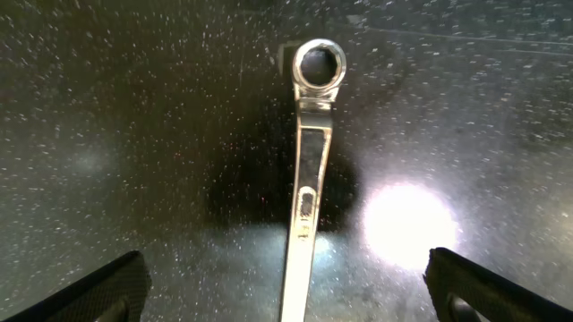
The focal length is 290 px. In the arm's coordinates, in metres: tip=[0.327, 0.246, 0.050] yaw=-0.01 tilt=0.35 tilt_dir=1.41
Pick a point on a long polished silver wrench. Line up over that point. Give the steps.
Long polished silver wrench: at (304, 206)
Spot straight below the gripper: (281, 225)
Error right in the image ≈ 0.011 m
Error up in the image ≈ 0.012 m
Image right, in the arm's axes = (cos(yaw), sin(yaw)) = (cos(-0.01), sin(-0.01)) = (1.000, -0.010)
Image up, in the arm's axes = (-sin(yaw), cos(yaw)) = (0.010, 1.000)
Move = error right × image right + error up × image up = 0.011 × (1.000, -0.010) + 0.012 × (0.010, 1.000) = (0.011, 0.012) m
New position = tip + move = (0.327, 0.246) + (0.011, 0.012) = (0.338, 0.258) m
Length of the move = √(0.011² + 0.012²) = 0.016 m
Lined up to begin with (within 0.02 m)? 0.016 < 0.02, so yes
